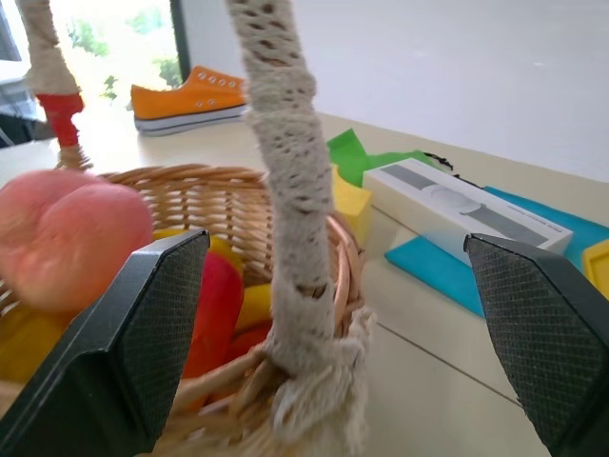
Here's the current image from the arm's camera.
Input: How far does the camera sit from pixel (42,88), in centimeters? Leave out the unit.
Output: 19.1
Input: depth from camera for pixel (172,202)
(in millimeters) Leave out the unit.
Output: 263
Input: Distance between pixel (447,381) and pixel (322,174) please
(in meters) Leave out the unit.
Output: 0.194
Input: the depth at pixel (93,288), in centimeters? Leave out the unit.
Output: 16.4
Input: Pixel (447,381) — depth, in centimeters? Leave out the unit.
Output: 22.8
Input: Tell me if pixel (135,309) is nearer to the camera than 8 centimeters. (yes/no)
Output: Yes
